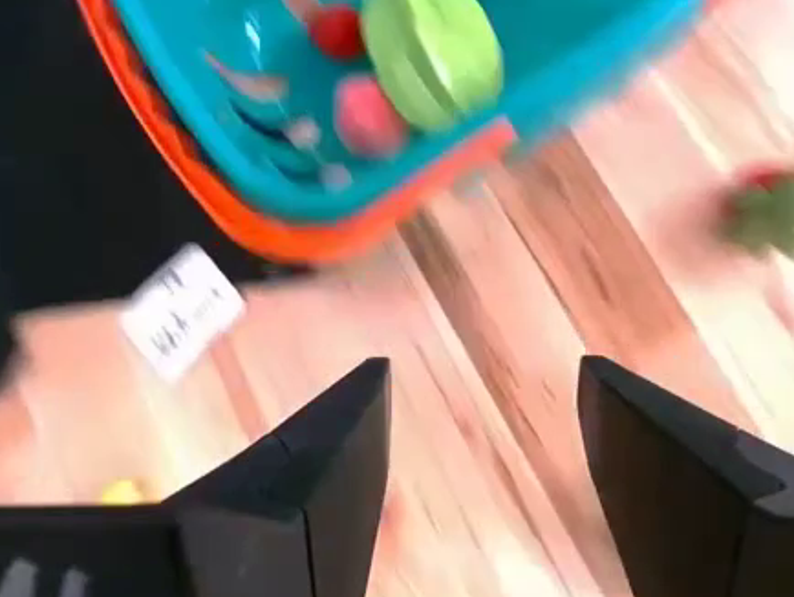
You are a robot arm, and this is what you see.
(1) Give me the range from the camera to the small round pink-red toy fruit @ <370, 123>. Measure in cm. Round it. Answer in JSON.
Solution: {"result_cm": 25}
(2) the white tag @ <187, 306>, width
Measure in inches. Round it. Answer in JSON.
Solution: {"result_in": 2}
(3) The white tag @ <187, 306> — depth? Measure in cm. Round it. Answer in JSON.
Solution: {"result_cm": 26}
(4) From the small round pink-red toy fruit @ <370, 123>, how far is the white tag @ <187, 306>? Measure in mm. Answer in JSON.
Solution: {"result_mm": 112}
